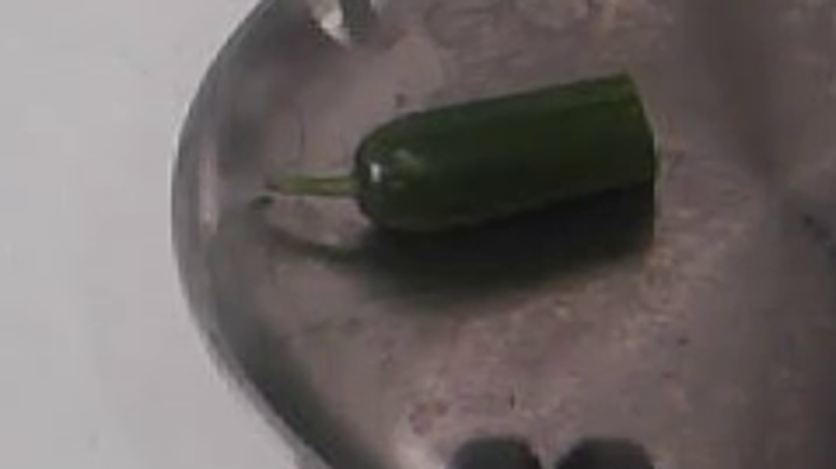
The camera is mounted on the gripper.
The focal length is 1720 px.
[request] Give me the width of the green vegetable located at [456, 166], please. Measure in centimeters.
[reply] about 2.5 centimeters
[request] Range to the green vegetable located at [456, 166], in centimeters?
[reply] about 35.3 centimeters
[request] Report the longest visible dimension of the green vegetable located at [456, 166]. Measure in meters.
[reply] about 0.071 meters
